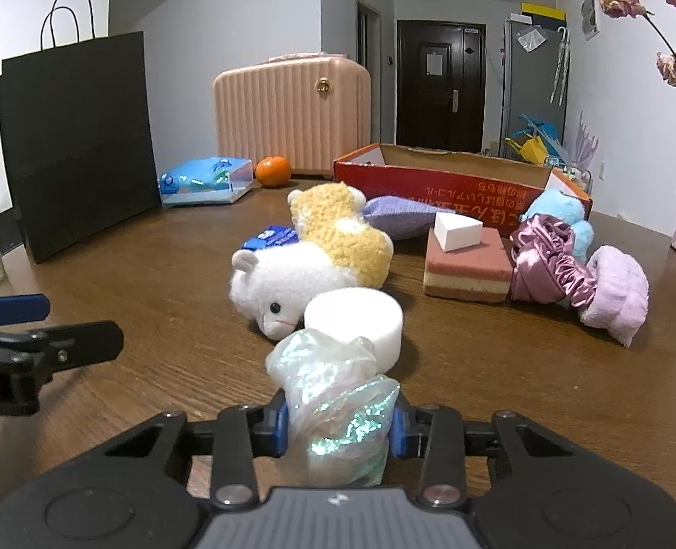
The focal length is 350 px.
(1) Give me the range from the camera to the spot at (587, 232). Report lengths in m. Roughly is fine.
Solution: Roughly 0.32 meters.
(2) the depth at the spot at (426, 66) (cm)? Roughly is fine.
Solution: 408 centimeters or so.
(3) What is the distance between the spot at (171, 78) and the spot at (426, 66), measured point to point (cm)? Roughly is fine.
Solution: Estimated: 317 centimeters.
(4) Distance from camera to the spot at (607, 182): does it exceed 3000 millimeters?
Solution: no
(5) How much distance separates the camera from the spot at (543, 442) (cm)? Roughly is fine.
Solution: About 7 centimeters from the camera.
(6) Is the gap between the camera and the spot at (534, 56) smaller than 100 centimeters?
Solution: no
